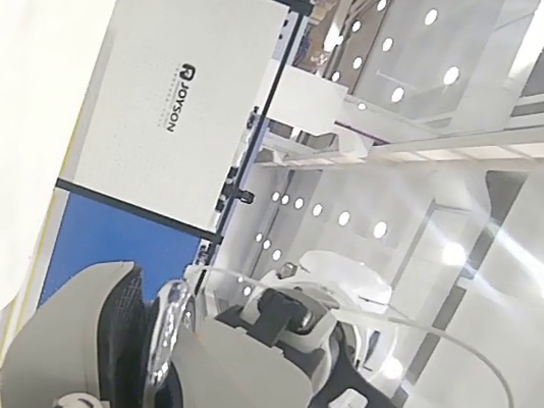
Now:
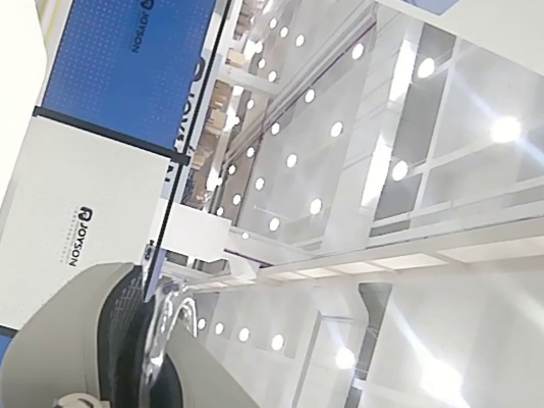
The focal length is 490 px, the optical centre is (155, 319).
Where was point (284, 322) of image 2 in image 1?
[391, 209]
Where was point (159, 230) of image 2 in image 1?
[266, 96]
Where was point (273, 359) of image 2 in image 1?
[372, 248]
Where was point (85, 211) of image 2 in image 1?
[187, 69]
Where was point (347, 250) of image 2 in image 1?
[482, 130]
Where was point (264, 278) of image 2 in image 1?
[376, 158]
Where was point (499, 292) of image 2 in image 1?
out of view
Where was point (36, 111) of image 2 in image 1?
out of view
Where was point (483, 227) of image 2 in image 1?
out of view
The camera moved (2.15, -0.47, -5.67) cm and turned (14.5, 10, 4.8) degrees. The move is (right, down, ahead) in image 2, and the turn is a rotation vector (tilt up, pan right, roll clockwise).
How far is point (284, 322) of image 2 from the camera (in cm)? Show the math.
Match in image 1: (391, 209)
Lens distortion: small
Corrected for the turn = (391, 209) rotated by (-14.5, -10, -4.8) degrees = (284, 324)
Parallax in y = 324 - 322 = 2 px, too small to triangulate
Depth by eye ≈ 858.8 cm
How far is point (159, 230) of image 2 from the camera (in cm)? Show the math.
Match in image 1: (266, 96)
Lens distortion: small
Corrected for the turn = (266, 96) rotated by (-14.5, -10, -4.8) degrees = (161, 232)
Parallax in x = 161 - 159 = 2 px, too small to triangulate
Depth by eye ≈ 343.2 cm
